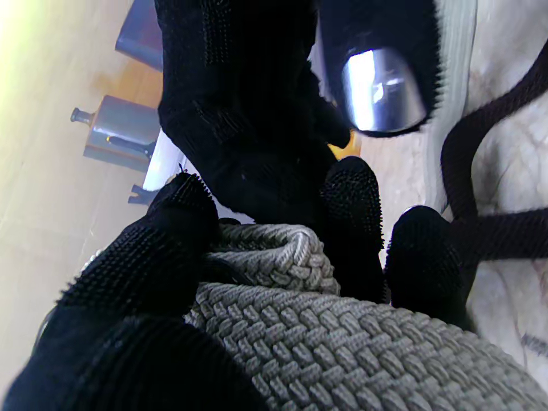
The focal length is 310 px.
closer to viewer the spot at pixel 172,62 vs the spot at pixel 338,349: spot at pixel 338,349
3D dist the spot at pixel 220,109 to the spot at pixel 15,279 (mm): 410
the spot at pixel 303,279 → the spot at pixel 546,132 length (mm): 222
depth of the spot at pixel 220,109 (mm): 101
farther object (the spot at pixel 523,268 | the spot at pixel 15,279): spot at pixel 15,279
viewer distance to the spot at pixel 303,279 (mm): 79
